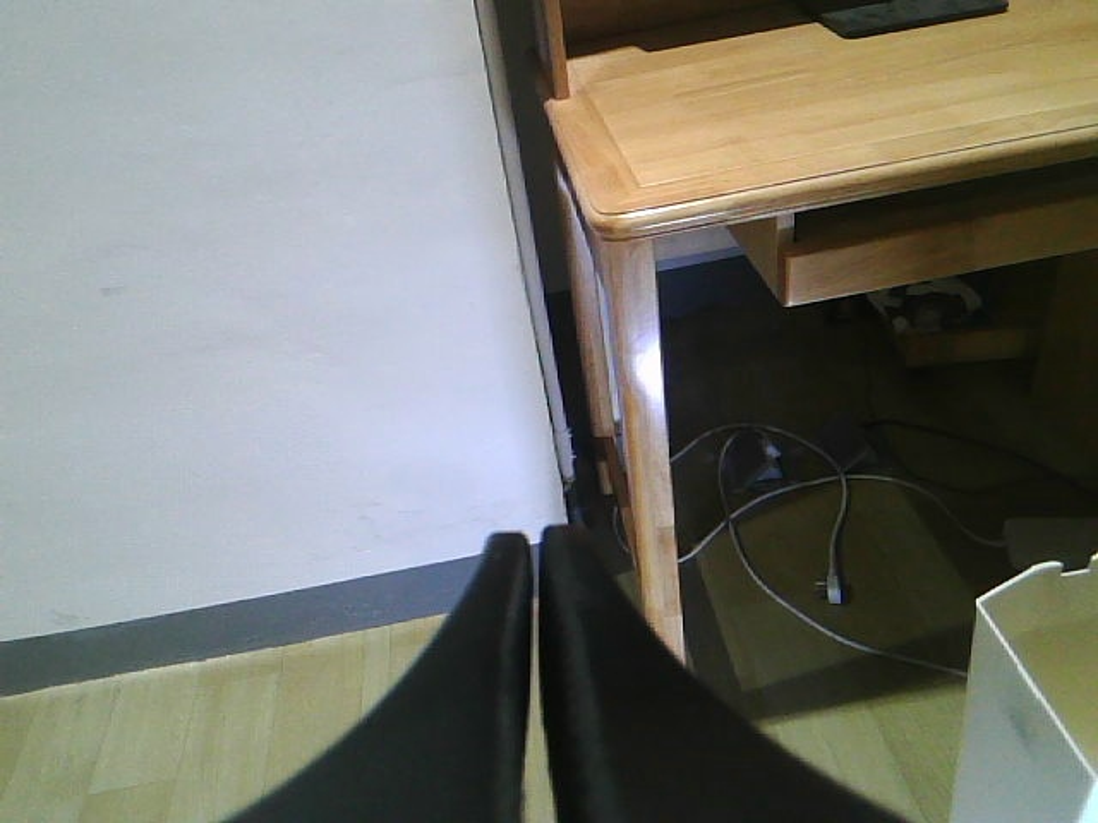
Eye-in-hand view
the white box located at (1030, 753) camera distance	59 cm
